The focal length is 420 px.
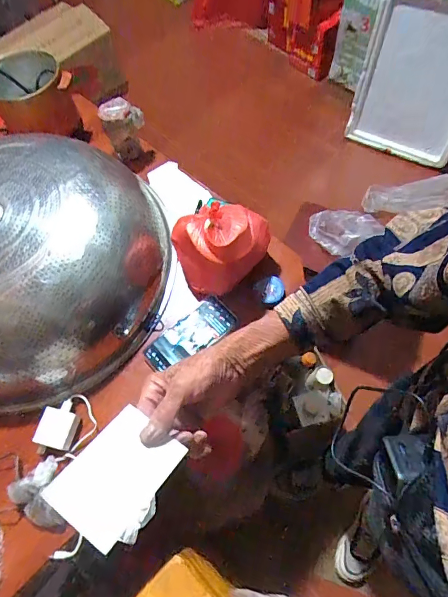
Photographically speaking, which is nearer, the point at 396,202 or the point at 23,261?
the point at 23,261

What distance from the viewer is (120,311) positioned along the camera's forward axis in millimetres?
740

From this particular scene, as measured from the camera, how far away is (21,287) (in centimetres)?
64.3

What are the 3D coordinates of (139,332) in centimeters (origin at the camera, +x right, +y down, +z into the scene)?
(-15.4, 6.3, 75.8)

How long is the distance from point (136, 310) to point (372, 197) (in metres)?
1.197

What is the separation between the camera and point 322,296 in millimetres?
412

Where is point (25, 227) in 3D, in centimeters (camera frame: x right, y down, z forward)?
(-32.7, -11.7, 68.6)

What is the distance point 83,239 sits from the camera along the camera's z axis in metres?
0.673

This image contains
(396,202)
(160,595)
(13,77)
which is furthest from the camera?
(396,202)

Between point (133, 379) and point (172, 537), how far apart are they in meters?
0.671

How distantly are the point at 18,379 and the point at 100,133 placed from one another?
620 millimetres

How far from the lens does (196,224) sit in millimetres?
695

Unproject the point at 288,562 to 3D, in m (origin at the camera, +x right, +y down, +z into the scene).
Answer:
(0.181, 0.735, 1.162)

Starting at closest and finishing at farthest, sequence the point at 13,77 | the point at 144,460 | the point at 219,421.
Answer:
1. the point at 144,460
2. the point at 13,77
3. the point at 219,421

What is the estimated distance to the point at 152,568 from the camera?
1101 millimetres

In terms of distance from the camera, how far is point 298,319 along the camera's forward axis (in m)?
0.412

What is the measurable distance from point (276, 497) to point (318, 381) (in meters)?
0.371

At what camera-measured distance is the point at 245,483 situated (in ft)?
3.915

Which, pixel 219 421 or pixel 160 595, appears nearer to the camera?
pixel 160 595

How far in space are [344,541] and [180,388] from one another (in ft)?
3.445

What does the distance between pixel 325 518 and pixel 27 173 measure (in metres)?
1.145

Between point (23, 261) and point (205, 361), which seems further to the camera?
point (23, 261)

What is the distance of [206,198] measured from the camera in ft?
2.956
